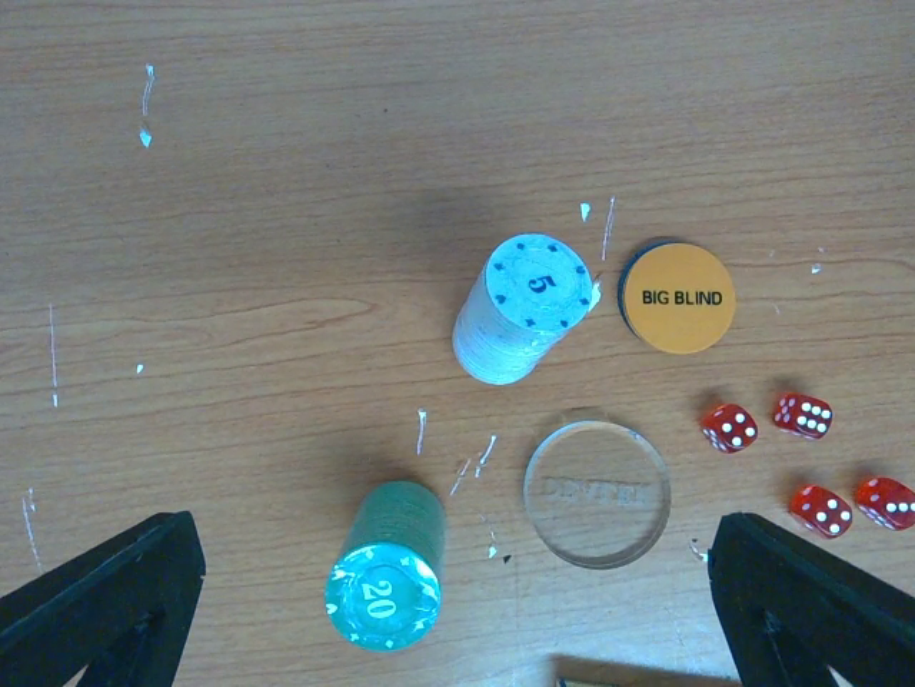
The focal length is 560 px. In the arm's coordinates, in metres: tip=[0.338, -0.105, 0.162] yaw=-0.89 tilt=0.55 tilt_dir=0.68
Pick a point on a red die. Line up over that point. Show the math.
Red die: at (884, 500)
Where the gripper would land: (456, 464)
Offset right in the picture ≈ 0.175 m
Offset up in the picture ≈ -0.014 m
Picture right, in the arm's axes = (cos(yaw), sin(yaw)) = (cos(-0.89), sin(-0.89)) = (0.629, -0.777)
Picture up, in the arm's axes = (-sin(yaw), cos(yaw)) = (0.777, 0.629)
Move = offset right × picture right + offset up × picture up = 0.175 × (0.629, -0.777) + (-0.014) × (0.777, 0.629) = (0.099, -0.145) m
Target = tip + move = (0.338, -0.105) + (0.099, -0.145) = (0.437, -0.250) m
Distance to move = √(0.099² + (-0.145)²) = 0.176 m
Lined up to begin with (within 0.02 m)? 0.176 ≥ 0.02, so no
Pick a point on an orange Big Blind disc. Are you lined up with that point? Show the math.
Orange Big Blind disc: at (678, 301)
Where the gripper would land: (456, 464)
Offset right in the picture ≈ 0.096 m
Offset up in the picture ≈ 0.070 m
Picture right, in the arm's axes = (cos(yaw), sin(yaw)) = (cos(-0.89), sin(-0.89)) = (0.629, -0.777)
Picture up, in the arm's axes = (-sin(yaw), cos(yaw)) = (0.777, 0.629)
Move = offset right × picture right + offset up × picture up = 0.096 × (0.629, -0.777) + 0.070 × (0.777, 0.629) = (0.115, -0.031) m
Target = tip + move = (0.338, -0.105) + (0.115, -0.031) = (0.453, -0.136) m
Distance to move = √(0.115² + (-0.031)²) = 0.119 m
Lined up (within 0.02 m)? 0.119 ≥ 0.02, so no
